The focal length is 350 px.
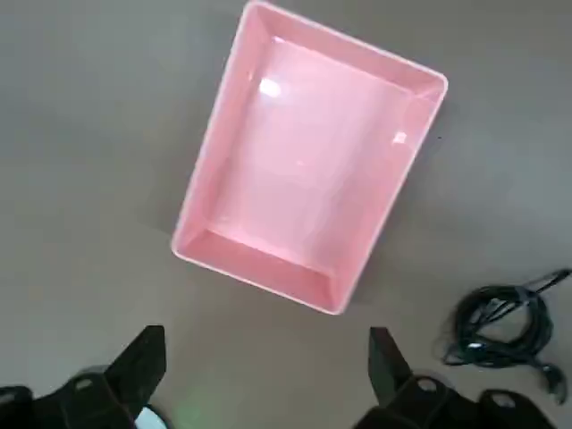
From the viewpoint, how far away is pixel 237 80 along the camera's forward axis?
0.434 m

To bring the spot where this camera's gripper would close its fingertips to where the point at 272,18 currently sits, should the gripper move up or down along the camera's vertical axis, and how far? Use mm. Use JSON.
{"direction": "up", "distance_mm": 288}

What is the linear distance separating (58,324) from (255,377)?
36.7 centimetres

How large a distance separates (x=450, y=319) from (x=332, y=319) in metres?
0.195

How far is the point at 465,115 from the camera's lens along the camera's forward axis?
480 millimetres

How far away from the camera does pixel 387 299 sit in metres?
0.564

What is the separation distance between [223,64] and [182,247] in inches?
10.27

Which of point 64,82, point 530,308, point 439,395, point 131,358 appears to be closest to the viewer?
point 439,395

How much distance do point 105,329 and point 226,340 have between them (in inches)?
8.69

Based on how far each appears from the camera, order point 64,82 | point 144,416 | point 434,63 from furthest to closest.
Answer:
point 144,416 > point 64,82 > point 434,63

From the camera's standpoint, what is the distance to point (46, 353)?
2.094ft

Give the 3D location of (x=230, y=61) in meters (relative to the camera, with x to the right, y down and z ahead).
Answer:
(-0.065, -0.179, 0.391)

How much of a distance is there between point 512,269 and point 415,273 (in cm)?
14.9

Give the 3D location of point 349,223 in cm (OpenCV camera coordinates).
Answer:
(9.5, 0.7, 53.5)

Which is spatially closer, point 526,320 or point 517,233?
point 517,233

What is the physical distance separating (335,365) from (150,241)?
380 mm

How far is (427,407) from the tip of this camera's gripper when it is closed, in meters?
0.083

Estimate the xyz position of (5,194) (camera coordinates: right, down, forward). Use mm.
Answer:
(-457, -41, 558)

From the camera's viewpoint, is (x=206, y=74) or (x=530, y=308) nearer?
(x=206, y=74)

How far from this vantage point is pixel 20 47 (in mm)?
495

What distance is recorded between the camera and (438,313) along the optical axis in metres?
0.565

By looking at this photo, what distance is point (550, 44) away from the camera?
44.9 cm

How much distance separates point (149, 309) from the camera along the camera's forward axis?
598 millimetres

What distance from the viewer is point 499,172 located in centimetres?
49.8

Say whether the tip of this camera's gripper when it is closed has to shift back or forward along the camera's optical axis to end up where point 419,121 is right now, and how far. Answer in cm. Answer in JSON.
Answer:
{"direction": "forward", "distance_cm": 26.9}

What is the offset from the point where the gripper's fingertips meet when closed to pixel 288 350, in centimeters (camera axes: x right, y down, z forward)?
(0.9, 17.8, 44.6)

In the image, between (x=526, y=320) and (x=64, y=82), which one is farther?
(x=526, y=320)
